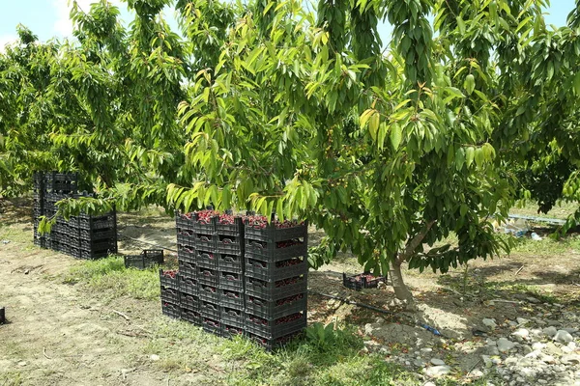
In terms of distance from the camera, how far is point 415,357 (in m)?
4.51

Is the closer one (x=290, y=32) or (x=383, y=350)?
(x=290, y=32)

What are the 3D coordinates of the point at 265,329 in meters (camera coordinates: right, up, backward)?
(-0.23, -1.30, -4.52)

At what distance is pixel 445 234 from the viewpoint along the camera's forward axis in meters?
5.04

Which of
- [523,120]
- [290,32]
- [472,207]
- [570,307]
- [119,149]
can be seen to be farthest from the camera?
[119,149]

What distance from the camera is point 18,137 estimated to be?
11703mm

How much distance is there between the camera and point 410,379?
3994 millimetres

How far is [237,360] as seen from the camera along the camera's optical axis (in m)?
4.45

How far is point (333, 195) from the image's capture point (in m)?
3.81

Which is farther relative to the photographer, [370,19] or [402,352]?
[402,352]

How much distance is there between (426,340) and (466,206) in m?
1.43

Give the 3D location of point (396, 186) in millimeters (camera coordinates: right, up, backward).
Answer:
(906, 53, -4047)

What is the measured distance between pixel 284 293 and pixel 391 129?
212 cm

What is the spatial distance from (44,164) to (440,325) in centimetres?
1064

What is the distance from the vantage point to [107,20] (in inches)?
296

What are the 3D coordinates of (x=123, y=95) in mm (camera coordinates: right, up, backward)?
(-3047, 1793, -8719)

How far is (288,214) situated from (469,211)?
2317mm

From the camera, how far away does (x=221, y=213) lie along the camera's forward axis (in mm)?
5277

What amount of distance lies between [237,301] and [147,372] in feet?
3.44

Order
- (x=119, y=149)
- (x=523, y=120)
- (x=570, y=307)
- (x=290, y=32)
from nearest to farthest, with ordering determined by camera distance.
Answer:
(x=290, y=32) → (x=523, y=120) → (x=570, y=307) → (x=119, y=149)

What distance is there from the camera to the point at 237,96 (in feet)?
12.2

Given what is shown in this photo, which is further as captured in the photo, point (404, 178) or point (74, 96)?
point (74, 96)

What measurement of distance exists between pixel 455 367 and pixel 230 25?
17.7ft
